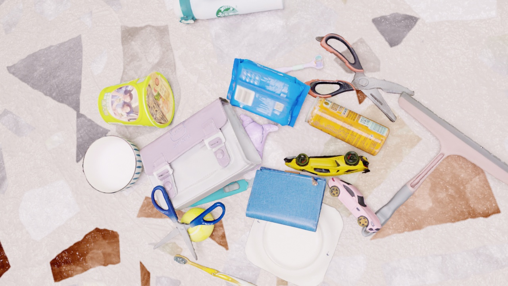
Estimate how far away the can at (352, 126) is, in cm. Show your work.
Opposite edges: (311, 107), (384, 142)
True size across the line of sight ~ 15.1 cm
Size in the image = sqrt((384 - 311)**2 + (142 - 107)**2) = 81 px
Focal length ~ 360 px
Depth = focal length * true size / size in the image = 360 * 15.1 / 81 = 67.1 cm
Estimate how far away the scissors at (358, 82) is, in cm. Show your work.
Opposite edges: (330, 33), (410, 95)
True size across the line of sight ~ 19.7 cm
Size in the image = sqrt((410 - 330)**2 + (95 - 33)**2) = 101 px
Depth = focal length * true size / size in the image = 360 * 19.7 / 101 = 70.2 cm
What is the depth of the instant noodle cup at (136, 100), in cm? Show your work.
Opposite edges: (97, 101), (174, 100)
True size across the line of sight ~ 15.7 cm
Size in the image = sqrt((174 - 97)**2 + (101 - 100)**2) = 77 px
Depth = focal length * true size / size in the image = 360 * 15.7 / 77 = 73.4 cm
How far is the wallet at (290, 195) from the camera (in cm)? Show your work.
Opposite edges: (251, 189), (322, 205)
True size across the line of sight ~ 13.4 cm
Size in the image = sqrt((322 - 251)**2 + (205 - 189)**2) = 73 px
Depth = focal length * true size / size in the image = 360 * 13.4 / 73 = 66.1 cm
